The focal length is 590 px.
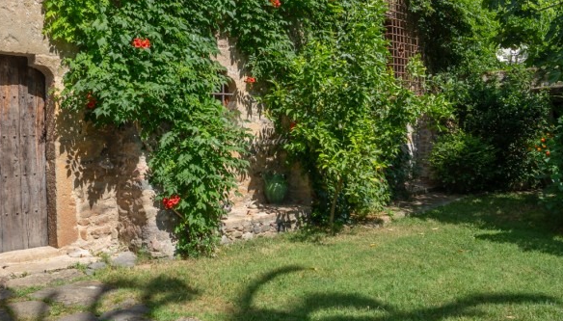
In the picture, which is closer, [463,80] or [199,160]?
[199,160]

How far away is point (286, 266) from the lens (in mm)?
5903

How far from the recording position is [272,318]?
14.4 feet

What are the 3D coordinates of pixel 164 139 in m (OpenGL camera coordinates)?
(-1.23, 0.22, -6.08)

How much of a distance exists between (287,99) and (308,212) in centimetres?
160

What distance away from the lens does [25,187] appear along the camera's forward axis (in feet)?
19.1

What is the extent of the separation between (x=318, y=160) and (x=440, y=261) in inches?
76.5

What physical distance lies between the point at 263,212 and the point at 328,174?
967mm

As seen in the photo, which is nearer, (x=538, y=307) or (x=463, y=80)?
(x=538, y=307)

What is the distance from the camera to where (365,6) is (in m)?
8.35

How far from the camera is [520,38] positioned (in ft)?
28.2

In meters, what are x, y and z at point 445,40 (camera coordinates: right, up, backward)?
(3.11, 2.31, -11.39)

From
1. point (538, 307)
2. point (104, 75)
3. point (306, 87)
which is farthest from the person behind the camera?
point (306, 87)

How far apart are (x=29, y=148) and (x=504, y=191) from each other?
329 inches

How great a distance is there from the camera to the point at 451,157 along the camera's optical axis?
1088 centimetres

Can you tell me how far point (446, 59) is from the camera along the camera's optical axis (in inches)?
459

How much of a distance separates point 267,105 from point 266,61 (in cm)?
61

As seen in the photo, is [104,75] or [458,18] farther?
[458,18]

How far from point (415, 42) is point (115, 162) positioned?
22.6 feet

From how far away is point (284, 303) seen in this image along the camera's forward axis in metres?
4.76

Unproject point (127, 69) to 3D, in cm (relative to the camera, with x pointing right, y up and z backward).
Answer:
(-157, 92, -584)

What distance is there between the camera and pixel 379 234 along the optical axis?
304 inches

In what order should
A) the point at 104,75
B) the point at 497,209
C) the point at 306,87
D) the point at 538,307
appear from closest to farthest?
the point at 538,307, the point at 104,75, the point at 306,87, the point at 497,209
